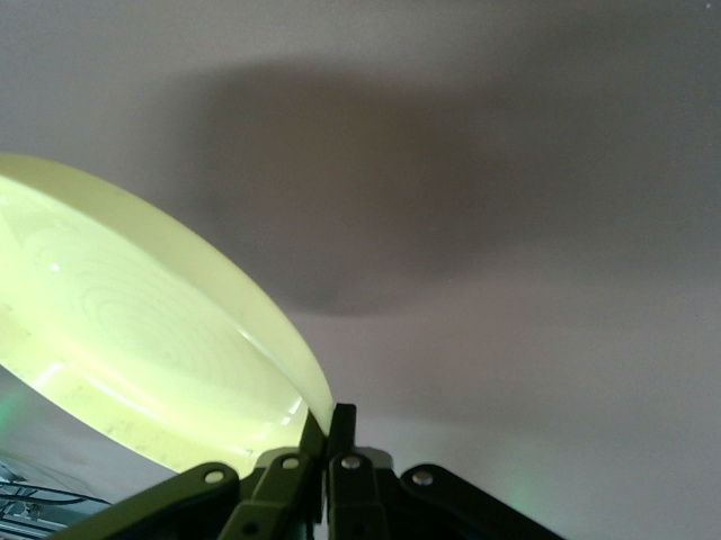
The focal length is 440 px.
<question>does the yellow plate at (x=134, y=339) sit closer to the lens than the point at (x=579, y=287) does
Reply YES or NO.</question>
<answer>YES</answer>
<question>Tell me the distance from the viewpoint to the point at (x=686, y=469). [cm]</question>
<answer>38.0</answer>
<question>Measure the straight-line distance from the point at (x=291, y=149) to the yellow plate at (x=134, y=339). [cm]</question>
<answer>13.8</answer>
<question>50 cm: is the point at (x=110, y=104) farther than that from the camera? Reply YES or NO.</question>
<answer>NO</answer>
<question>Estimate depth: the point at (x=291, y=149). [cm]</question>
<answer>26.2</answer>
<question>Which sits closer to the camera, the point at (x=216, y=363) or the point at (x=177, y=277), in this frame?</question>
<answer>point at (x=177, y=277)</answer>
